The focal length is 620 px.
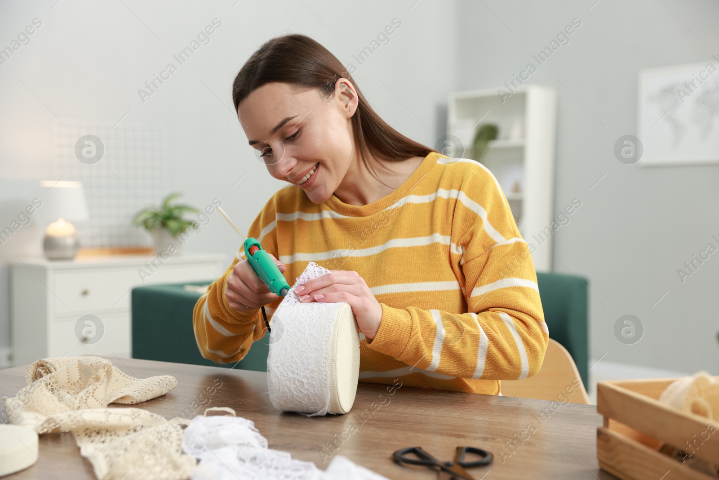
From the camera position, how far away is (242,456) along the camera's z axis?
2.23ft

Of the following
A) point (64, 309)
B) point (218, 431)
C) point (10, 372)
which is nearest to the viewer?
point (218, 431)

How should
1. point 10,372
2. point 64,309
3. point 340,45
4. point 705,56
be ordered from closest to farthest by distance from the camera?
point 10,372
point 64,309
point 705,56
point 340,45

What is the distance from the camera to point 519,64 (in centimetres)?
473

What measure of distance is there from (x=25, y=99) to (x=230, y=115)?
1177 mm

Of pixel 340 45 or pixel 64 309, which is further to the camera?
pixel 340 45

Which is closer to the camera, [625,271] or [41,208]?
[41,208]

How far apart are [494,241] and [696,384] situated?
0.51 m

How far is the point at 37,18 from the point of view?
3.29 metres

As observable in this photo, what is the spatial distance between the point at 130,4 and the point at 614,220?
11.1 feet

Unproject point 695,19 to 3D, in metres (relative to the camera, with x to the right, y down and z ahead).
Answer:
(2.09, -1.37, 3.85)

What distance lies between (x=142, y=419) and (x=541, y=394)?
905 mm

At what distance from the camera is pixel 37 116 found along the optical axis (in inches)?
130

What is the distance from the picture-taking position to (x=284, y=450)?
2.34ft

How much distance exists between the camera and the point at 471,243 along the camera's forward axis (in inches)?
42.6

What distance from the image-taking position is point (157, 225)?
11.7ft

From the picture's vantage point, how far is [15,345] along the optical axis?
10.6 ft

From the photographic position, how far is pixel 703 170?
12.6 ft

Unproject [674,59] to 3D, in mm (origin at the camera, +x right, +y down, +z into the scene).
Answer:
(2014, -1151, 3945)

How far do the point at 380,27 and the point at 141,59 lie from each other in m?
1.93

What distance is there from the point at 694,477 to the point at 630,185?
13.0 ft

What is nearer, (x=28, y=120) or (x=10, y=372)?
(x=10, y=372)

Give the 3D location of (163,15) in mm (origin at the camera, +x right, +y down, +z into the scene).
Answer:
(-1188, -1364, 3748)
